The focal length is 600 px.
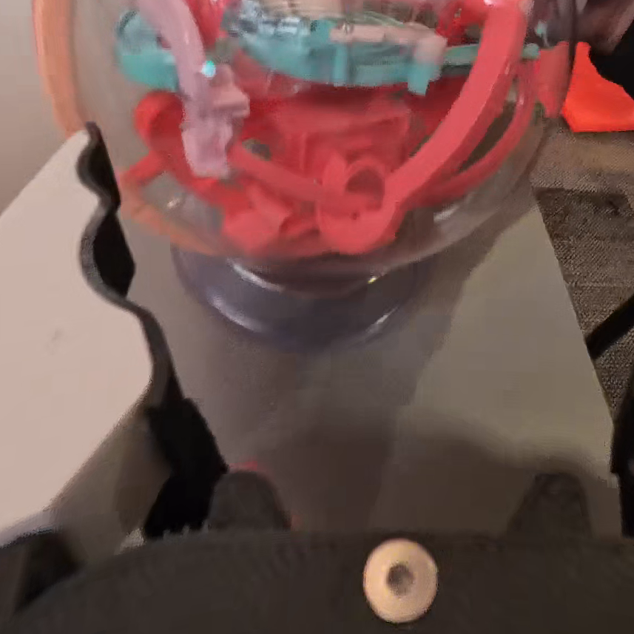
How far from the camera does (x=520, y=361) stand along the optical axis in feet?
0.835

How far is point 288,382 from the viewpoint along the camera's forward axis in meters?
0.237

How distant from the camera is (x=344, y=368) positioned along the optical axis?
0.795 feet

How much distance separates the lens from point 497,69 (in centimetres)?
12.4

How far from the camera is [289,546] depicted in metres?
0.059

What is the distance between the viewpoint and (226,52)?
0.129 metres

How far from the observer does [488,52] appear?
0.124m

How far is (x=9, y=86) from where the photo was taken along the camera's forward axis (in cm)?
27.9

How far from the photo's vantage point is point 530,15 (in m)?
0.130
